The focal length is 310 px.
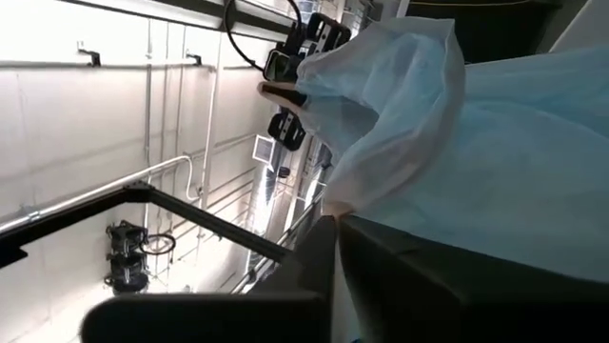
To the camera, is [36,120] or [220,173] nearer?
[36,120]

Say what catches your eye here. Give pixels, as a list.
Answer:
- crinkly light-blue bag (429, 133)

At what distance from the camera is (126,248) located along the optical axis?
2684 mm

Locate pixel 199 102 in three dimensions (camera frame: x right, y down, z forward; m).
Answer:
(-1.092, -0.733, 3.152)

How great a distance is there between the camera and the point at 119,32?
83.20 inches

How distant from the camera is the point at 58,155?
6.787ft

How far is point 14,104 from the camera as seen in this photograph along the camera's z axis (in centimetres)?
174.0

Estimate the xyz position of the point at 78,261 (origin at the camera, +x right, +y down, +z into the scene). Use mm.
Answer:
(-1884, 725, 2525)

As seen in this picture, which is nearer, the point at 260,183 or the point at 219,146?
the point at 219,146

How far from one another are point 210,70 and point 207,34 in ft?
1.138

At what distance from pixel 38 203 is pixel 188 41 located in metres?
1.701

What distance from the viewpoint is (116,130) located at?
2.399 metres

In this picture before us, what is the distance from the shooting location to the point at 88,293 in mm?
2724

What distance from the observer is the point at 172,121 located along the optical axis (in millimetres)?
2921

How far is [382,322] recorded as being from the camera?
69 millimetres

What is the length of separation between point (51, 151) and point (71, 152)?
133mm

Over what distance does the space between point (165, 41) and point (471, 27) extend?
12.167 ft
